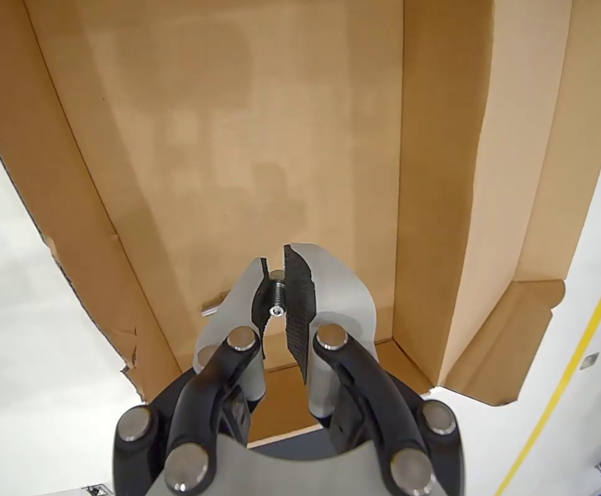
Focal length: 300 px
[INFO] how much farther the spot at pixel (510,262) is than the spot at pixel (425,186): 11.6 cm
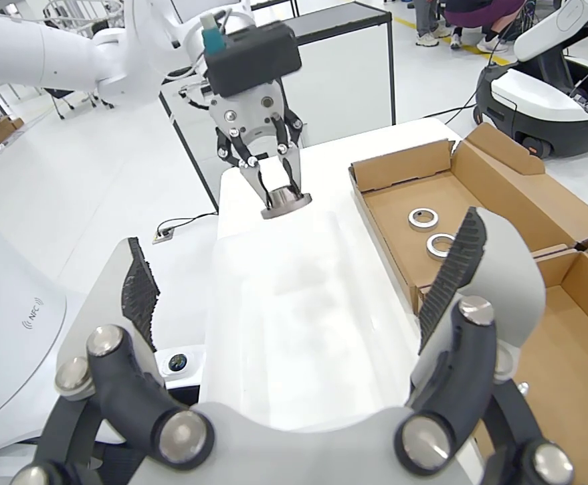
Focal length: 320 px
[INFO] how much farther the spot at pixel (177,154) is than the spot at pixel (86,318): 244.7 cm
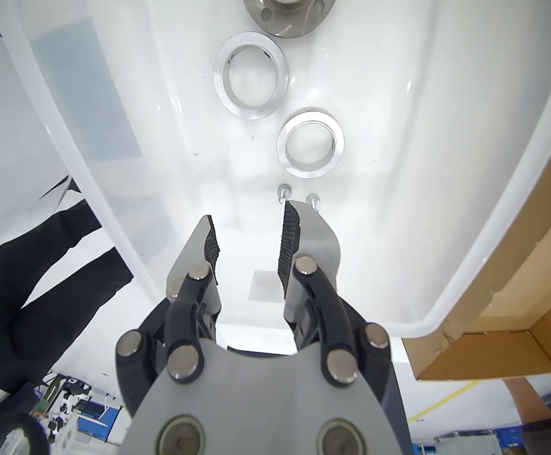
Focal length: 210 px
[INFO] how much farther the spot at pixel (95,420) is than the spot at pixel (169,96): 376.0 cm
